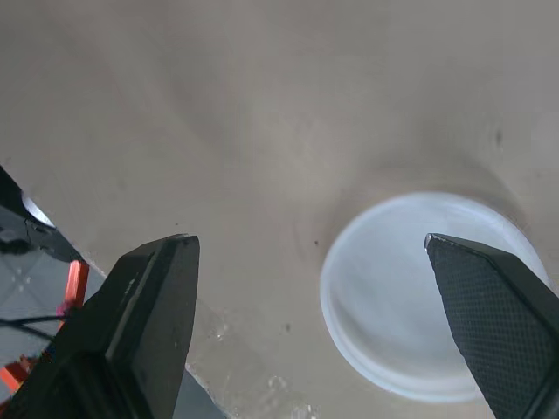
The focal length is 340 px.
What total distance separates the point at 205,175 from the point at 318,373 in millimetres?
87

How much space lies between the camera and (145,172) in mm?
140

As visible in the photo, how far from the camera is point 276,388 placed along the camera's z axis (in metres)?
0.13

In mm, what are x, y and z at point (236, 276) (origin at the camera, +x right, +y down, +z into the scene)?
(-17, 26, 134)

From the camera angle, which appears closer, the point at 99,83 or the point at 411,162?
the point at 411,162

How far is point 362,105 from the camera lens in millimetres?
117

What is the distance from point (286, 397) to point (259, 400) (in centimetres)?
1.1

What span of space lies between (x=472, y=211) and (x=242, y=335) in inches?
3.76

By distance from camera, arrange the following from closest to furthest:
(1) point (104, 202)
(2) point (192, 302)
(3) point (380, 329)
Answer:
(2) point (192, 302) < (3) point (380, 329) < (1) point (104, 202)

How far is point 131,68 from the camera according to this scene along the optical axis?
0.14 meters

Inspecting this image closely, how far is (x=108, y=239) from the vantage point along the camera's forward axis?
14.7 cm

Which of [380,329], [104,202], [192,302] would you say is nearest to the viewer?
[192,302]

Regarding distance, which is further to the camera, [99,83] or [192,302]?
[99,83]

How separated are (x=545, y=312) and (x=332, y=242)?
0.07m

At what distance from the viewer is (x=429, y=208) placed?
4.45 inches

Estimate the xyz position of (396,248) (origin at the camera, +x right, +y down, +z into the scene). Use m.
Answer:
(0.040, 0.013, 0.116)

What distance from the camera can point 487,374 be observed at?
0.07 metres

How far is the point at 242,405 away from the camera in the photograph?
0.450 feet

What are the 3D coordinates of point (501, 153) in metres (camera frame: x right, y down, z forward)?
(0.071, -0.018, 0.107)

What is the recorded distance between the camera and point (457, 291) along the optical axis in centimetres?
8.7

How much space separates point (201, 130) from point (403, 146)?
0.07 m

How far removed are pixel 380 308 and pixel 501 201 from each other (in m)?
0.05
